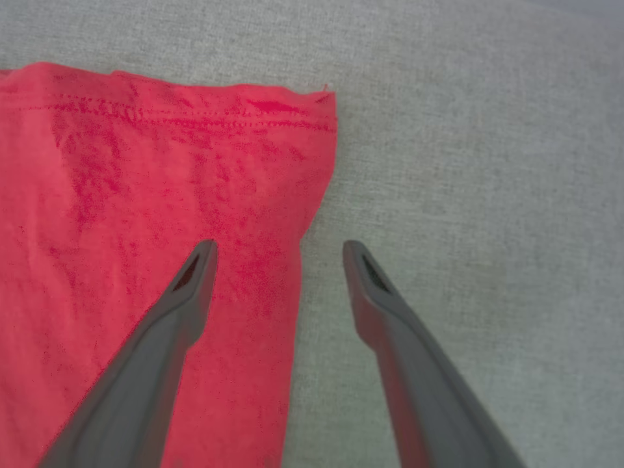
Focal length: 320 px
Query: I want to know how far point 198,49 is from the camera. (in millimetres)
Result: about 137 mm
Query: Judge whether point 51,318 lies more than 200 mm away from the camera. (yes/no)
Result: no
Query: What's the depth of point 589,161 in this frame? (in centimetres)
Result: about 16.1 cm
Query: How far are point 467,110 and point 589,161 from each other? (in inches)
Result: about 2.6 in
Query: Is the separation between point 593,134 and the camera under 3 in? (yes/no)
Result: no
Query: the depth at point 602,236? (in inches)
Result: about 6.4 in
